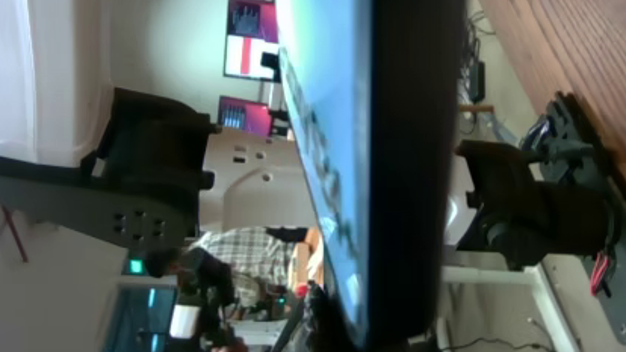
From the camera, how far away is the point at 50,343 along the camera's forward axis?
427.1 cm

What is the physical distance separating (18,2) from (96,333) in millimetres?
4831

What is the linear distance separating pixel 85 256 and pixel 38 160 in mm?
4896

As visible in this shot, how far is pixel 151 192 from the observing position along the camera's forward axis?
32.1cm

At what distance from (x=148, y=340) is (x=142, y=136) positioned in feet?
16.14

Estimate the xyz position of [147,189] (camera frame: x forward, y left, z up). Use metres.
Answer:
(0.319, 0.103, -0.008)

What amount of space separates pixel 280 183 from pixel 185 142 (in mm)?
70

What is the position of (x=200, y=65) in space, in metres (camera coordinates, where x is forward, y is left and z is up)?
(3.862, 0.865, 0.862)

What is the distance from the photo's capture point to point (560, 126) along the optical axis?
1.563 feet

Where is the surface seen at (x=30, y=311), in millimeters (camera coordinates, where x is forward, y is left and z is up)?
(4261, 2267, -1093)

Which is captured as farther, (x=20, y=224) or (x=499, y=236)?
(x=20, y=224)

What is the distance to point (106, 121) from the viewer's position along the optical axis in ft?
1.07

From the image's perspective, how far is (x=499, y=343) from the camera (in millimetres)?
2249

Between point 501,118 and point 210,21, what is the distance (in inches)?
93.98

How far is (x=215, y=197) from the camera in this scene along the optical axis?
1.107ft

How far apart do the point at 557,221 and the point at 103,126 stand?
34.1cm

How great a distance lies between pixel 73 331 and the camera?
441.1 cm

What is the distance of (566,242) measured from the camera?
390 mm

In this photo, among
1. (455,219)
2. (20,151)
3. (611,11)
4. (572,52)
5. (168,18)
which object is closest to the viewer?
(20,151)

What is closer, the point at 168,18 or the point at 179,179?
the point at 179,179

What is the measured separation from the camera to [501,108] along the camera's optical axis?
219.2cm

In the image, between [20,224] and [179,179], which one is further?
[20,224]

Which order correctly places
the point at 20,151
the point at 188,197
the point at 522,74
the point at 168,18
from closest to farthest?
the point at 20,151 < the point at 188,197 < the point at 522,74 < the point at 168,18
